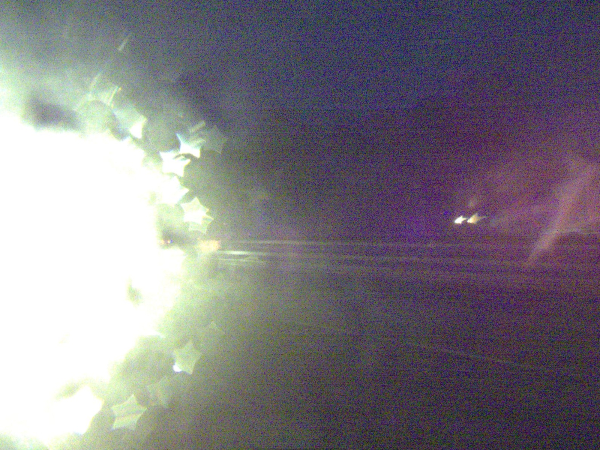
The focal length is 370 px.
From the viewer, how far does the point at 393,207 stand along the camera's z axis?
35852 millimetres

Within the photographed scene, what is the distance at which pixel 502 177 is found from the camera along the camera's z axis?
37013 mm

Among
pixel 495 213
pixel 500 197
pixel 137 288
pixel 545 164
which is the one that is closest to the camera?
pixel 137 288

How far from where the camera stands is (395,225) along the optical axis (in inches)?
1374

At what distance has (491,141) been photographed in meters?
35.1

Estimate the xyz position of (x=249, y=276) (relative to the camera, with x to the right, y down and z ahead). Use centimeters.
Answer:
(-208, 205, 1537)

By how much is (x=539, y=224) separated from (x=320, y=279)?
34.4m

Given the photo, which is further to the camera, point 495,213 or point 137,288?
point 495,213

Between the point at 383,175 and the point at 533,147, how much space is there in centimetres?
1573

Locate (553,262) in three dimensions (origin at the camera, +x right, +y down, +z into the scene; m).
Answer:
(6.94, 1.01, 10.20)

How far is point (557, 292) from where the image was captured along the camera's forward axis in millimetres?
8328

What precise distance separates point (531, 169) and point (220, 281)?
28157mm

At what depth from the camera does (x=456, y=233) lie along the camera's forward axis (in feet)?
104

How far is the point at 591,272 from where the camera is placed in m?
8.07

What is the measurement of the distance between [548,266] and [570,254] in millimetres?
1855

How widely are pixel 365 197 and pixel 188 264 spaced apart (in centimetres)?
2266

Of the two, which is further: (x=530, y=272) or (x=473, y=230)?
(x=473, y=230)

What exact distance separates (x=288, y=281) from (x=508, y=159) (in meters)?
32.3

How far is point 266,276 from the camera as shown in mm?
14741

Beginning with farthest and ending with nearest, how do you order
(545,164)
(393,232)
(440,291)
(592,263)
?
(393,232)
(545,164)
(440,291)
(592,263)

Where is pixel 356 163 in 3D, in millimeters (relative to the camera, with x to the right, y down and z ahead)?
(7530, -7916, 49478)

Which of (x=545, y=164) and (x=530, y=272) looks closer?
(x=530, y=272)

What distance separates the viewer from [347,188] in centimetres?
4150
